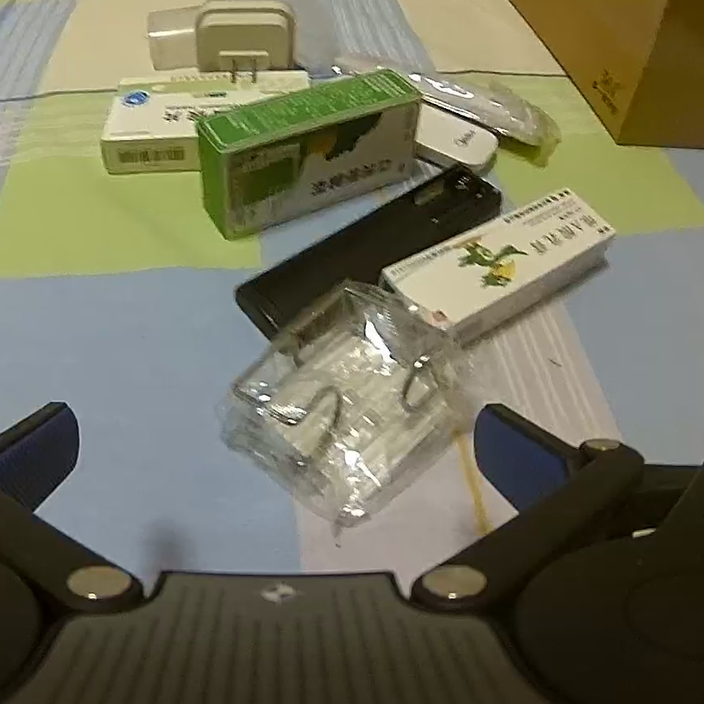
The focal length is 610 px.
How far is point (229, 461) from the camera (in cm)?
22.2
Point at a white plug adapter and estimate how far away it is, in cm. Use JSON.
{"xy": [243, 36], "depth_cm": 35.3}
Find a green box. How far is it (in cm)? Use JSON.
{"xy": [305, 153], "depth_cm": 28.3}
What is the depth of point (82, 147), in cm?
35.0
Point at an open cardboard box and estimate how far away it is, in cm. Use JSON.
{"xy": [650, 11], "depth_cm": 29.8}
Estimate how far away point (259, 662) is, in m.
0.048
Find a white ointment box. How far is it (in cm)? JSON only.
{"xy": [502, 262], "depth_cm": 25.6}
